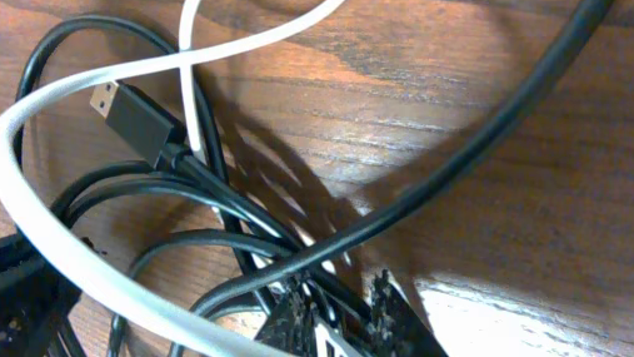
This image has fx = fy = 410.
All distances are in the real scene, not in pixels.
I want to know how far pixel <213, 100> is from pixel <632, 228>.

about 113 mm

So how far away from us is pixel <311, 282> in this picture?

about 104 mm

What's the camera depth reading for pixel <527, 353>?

about 96 mm

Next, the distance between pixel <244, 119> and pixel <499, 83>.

about 71 mm

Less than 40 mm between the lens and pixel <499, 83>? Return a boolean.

false

